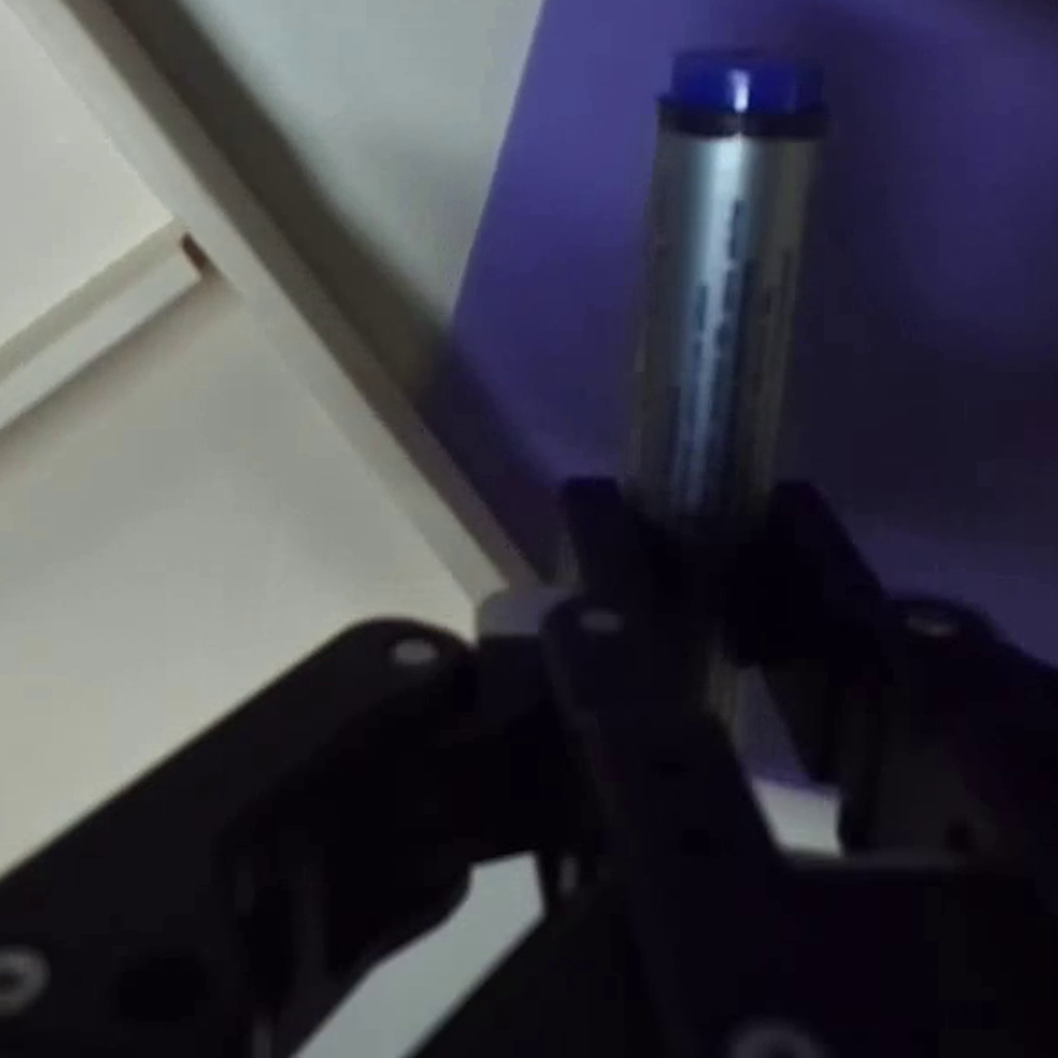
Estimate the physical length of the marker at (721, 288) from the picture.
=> about 2.3 inches
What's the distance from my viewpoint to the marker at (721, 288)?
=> about 6.0 inches
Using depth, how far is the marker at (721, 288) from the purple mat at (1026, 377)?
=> about 3.8 inches
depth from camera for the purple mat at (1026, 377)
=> about 8.8 inches
